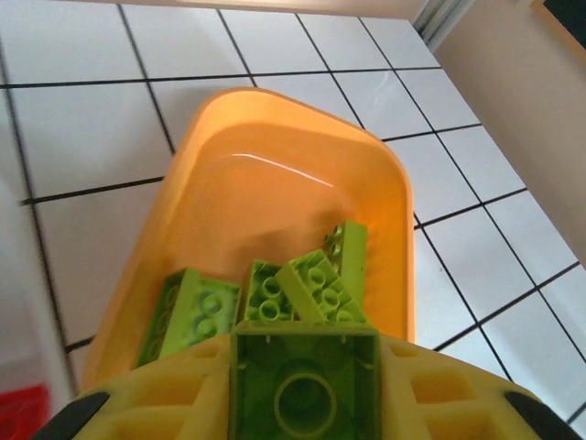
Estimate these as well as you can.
1. How much distance separates the camera from the lime green lego at (x=305, y=396)? No need to be exact.
around 0.08 m
2. What distance separates the orange container at (x=275, y=103) from the camera? No need to be exact.
around 0.27 m
3. So how far away from us is the point at (x=391, y=412) in this picture? No need to be exact.
around 0.06 m
4. Distance of the point at (x=295, y=212) from the lens? No need to be exact.
around 0.30 m
5. How far into the scene is the point at (x=548, y=349), counting from the camera? No need to be exact.
around 0.33 m
6. depth of the point at (x=160, y=323)
No need to be exact.
around 0.21 m
7. Range to the point at (x=141, y=263)? No need to be exact.
around 0.18 m
